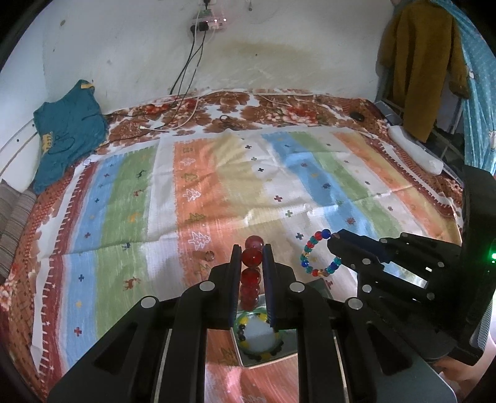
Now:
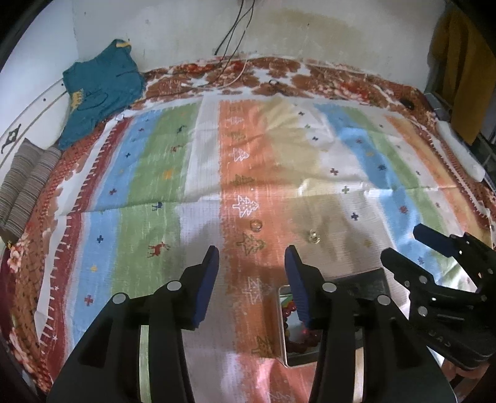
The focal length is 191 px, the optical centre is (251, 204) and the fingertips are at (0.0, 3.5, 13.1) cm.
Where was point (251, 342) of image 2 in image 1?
[217, 353]
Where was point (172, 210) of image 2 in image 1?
[139, 249]
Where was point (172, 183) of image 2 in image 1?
[137, 225]
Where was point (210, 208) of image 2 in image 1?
[169, 245]
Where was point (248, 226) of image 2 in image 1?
[202, 257]
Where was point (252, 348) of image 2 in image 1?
[218, 358]
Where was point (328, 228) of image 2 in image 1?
[274, 250]
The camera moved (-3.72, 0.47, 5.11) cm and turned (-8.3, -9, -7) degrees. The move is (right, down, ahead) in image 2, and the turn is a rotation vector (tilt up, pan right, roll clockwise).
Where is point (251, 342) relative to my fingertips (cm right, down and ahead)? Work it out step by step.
In image 1: (217, 353)
Lens distortion: too large to triangulate
Depth by eye ≈ 18.6 cm
Right of the camera ≈ 0.1 cm
Down from the camera ≈ 16.6 cm
Offset = (right, down, depth) − fingertips = (0.1, 16.6, 18.6) − (0.0, 3.5, 13.1) = (0.1, 13.1, 5.5) cm
Would the fingertips close on that exact spot? no
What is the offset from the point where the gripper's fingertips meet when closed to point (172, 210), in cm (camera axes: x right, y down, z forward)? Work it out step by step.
In image 1: (139, 249)
Lens distortion: too large to triangulate
Depth by eye ≈ 28.7 cm
Right of the camera ≈ -12.6 cm
Down from the camera ≈ 0.9 cm
Offset = (right, down, depth) − fingertips = (-12.6, 0.9, 28.7) − (0.0, 3.5, 13.1) = (-12.6, -2.6, 15.6) cm
Would the fingertips close on that exact spot? no
